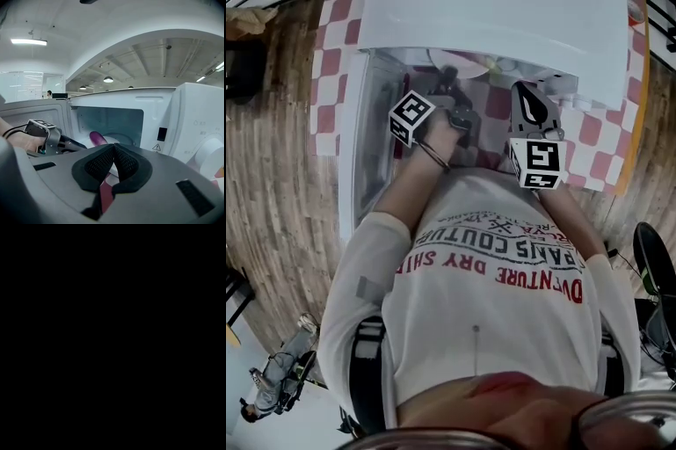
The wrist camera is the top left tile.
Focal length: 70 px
Quick one: the spot at pixel 160,150 or the spot at pixel 75,75, which is farther out from the camera? -> The spot at pixel 75,75.
Estimate the distance between the camera and the eggplant at pixel 97,138. Use cm. -> ~24.9 cm.
Find out if the spot at pixel 115,60 is farther than 120 cm from the camera -> Yes.
For my depth test, please say which of the spot at pixel 57,95 and the spot at pixel 143,153 is the farther object. -> The spot at pixel 57,95.
